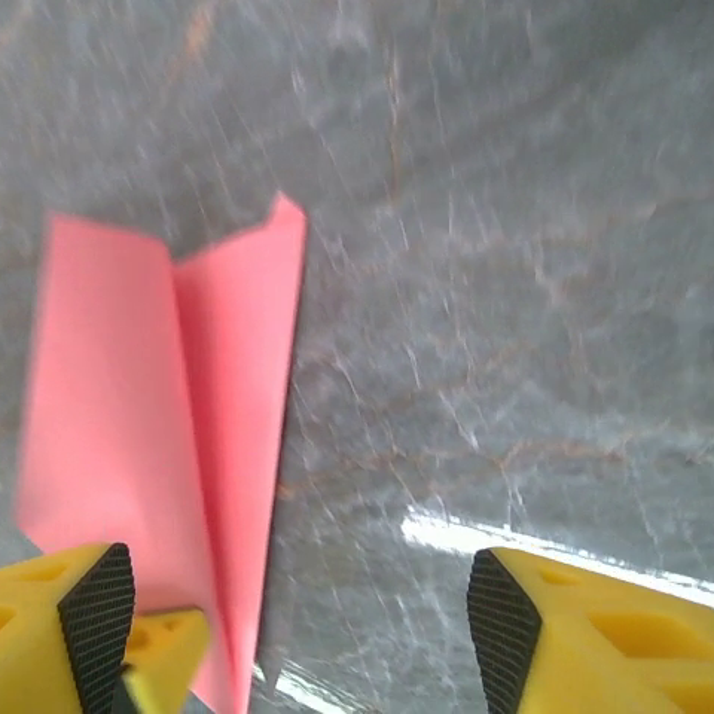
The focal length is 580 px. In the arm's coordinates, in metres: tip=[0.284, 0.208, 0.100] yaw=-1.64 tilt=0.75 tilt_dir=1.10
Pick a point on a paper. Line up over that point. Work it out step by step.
Paper: at (174, 432)
Going straight down, the gripper lands at: (507, 435)
Error right in the image ≈ -0.098 m
Error up in the image ≈ -0.011 m
Image right, in the arm's axes = (cos(yaw), sin(yaw)) = (cos(-1.64), sin(-1.64)) = (-0.069, -0.998)
Image up, in the arm's axes = (-sin(yaw), cos(yaw)) = (0.998, -0.069)
Move = error right × image right + error up × image up = -0.098 × (-0.069, -0.998) + (-0.011) × (0.998, -0.069) = (-0.004, 0.099) m
Goal = tip + move = (0.284, 0.208) + (-0.004, 0.099) = (0.280, 0.307) m
Length of the move = √((-0.004)² + 0.099²) = 0.099 m
Lined up before the move (within 0.02 m)? 0.099 ≥ 0.02, so no
